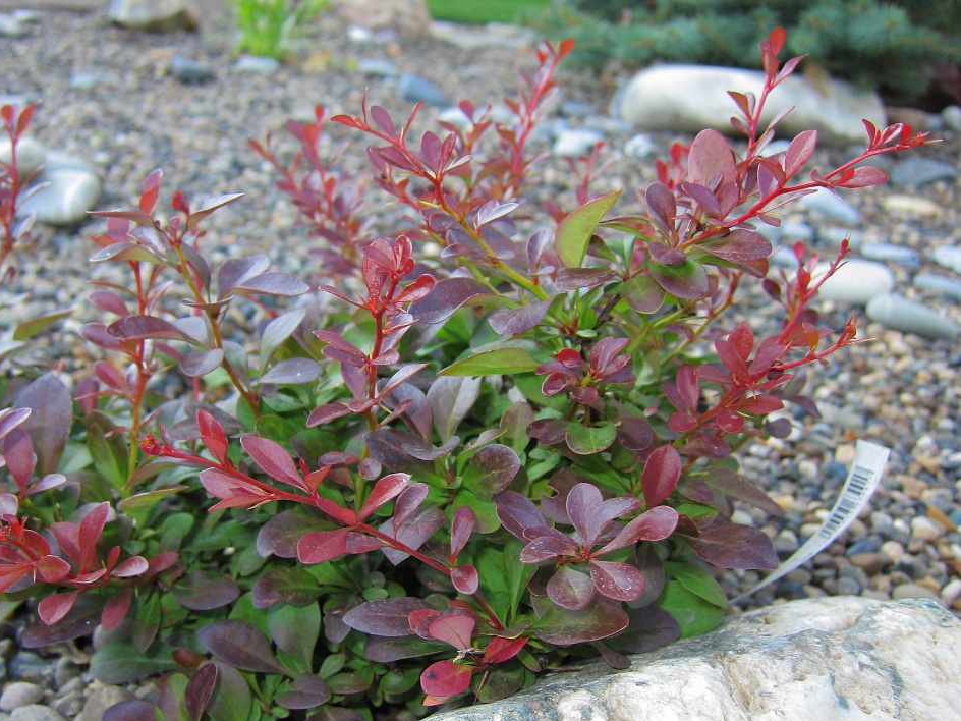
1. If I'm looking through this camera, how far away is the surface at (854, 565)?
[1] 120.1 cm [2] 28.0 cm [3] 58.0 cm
[3] 58.0 cm
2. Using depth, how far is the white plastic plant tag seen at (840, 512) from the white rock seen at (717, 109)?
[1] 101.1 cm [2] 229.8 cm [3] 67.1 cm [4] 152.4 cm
[3] 67.1 cm
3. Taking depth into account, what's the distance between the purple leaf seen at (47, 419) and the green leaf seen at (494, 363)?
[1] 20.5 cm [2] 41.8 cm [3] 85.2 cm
[1] 20.5 cm
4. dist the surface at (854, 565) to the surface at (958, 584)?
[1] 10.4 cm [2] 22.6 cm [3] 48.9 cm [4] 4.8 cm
[4] 4.8 cm
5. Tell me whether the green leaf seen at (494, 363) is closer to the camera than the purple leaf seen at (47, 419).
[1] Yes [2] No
[1] Yes
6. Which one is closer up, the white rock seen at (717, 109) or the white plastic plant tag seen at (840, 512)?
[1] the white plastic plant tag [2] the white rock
[1] the white plastic plant tag
